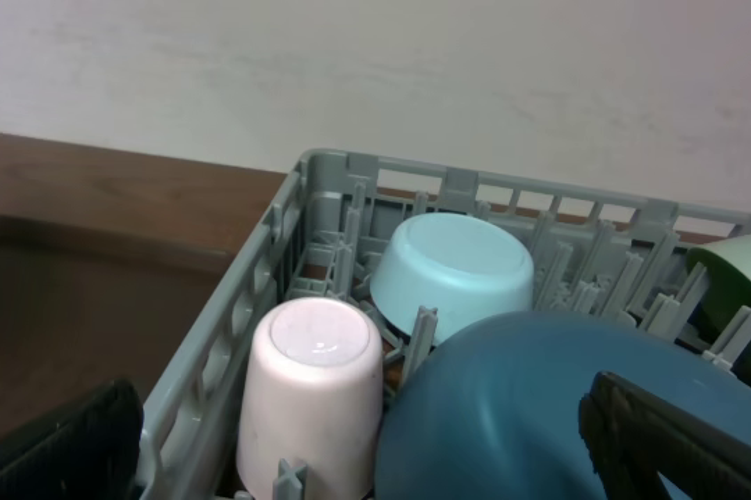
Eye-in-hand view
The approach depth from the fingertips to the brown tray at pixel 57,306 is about 21.9 centimetres.
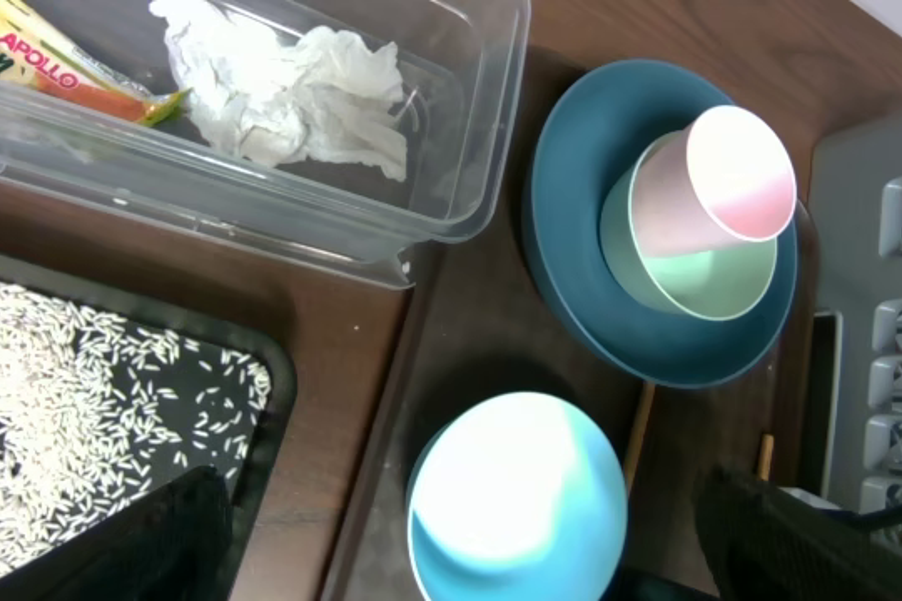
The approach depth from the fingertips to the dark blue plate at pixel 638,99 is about 30.6 centimetres.
